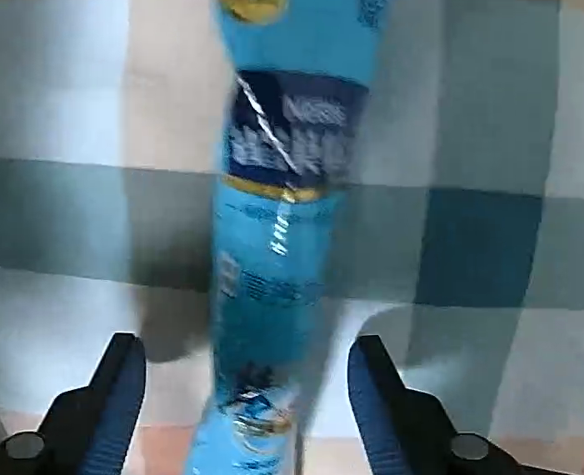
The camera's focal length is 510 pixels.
1. Guess how far the long blue Nestle sachet near <291, 183> is from the lens. [mm] Leave out the unit.
92
2. What's the camera's distance to point <441, 300> (mm)? Leave out the unit.
122
3. Point <290, 107> or point <161, 287>, farther from camera?
point <161, 287>
4. Point <283, 112> is how far from the camera (mm)? Leave out the unit.
87
5. From this vantage point, how far off is point <178, 62> (mm)? Leave out the unit.
107
6. Say the depth of point <273, 184>. [mm] Leave out the unit.
92
7. Point <313, 207> — depth (mm)? Leave out the unit.
96
